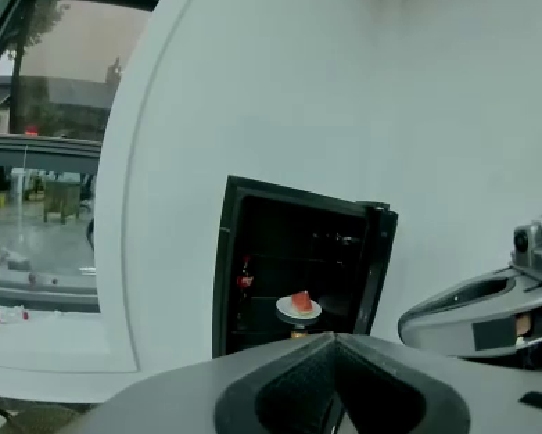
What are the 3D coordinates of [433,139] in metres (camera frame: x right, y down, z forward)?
(0.630, -0.337, 0.659)

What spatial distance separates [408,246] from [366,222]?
0.394 metres

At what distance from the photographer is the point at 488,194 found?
1.508ft

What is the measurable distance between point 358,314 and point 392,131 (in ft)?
2.732

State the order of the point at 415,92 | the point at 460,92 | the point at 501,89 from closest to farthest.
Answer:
1. the point at 501,89
2. the point at 460,92
3. the point at 415,92

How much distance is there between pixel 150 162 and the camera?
2.224ft

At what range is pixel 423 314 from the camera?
4.29 inches

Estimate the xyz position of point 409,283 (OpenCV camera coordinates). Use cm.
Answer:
(54.3, 26.8, 68.5)

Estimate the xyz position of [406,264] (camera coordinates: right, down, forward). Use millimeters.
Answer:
(539, 189, 708)

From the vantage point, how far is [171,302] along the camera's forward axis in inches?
29.17

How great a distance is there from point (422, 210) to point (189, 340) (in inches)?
42.26

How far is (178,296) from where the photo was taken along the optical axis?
74.9 cm

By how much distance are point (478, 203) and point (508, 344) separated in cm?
72.5

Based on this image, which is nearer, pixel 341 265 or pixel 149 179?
pixel 341 265

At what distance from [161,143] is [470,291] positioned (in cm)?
83.0

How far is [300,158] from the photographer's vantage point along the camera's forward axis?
870 millimetres

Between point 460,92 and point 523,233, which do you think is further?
point 460,92

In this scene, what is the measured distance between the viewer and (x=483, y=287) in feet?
0.348

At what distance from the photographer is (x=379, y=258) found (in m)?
0.456

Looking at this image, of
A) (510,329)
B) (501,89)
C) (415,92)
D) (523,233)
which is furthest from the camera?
(415,92)

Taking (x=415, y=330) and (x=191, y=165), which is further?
(x=191, y=165)

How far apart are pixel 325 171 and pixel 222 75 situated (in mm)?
565

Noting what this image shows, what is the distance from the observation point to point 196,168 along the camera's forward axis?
0.735 metres
